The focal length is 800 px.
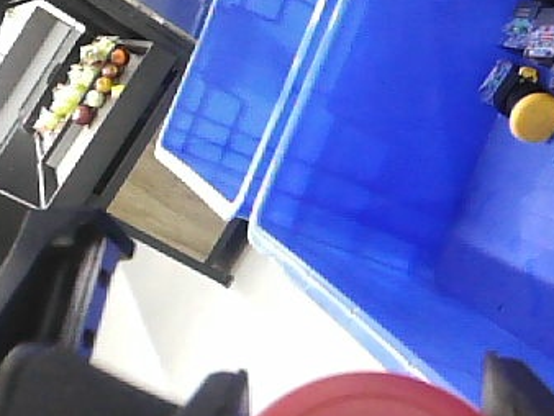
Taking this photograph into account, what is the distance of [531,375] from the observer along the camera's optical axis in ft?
0.344

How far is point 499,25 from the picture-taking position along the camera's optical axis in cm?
62.4

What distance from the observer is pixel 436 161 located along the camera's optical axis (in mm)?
630

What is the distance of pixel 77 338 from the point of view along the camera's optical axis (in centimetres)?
19.3

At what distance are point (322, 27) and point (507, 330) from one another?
26.2 cm

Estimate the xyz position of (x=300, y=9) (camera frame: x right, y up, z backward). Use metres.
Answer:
(0.031, 0.253, -1.023)

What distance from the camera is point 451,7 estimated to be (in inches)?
23.97

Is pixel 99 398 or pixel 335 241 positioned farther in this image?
pixel 335 241

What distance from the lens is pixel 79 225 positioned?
20.8 centimetres

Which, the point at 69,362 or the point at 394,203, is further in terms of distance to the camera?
the point at 394,203

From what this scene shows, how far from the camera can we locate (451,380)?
12.59 inches

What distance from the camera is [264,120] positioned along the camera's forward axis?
103.6 centimetres

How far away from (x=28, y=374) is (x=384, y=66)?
1.553 ft

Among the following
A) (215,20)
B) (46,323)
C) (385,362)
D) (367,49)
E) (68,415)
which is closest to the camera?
(68,415)

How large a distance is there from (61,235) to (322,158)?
0.407m

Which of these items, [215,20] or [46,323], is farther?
[215,20]

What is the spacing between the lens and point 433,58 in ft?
2.009

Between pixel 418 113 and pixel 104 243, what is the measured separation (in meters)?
0.441

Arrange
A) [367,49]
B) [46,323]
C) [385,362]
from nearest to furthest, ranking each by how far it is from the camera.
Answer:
1. [46,323]
2. [385,362]
3. [367,49]

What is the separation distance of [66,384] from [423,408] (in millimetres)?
97

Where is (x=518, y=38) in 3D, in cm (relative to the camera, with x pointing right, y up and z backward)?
(18.4, 13.0, -59.8)

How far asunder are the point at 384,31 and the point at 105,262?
43.1 centimetres

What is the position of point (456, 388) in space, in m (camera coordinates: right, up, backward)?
(0.069, -0.070, -0.306)
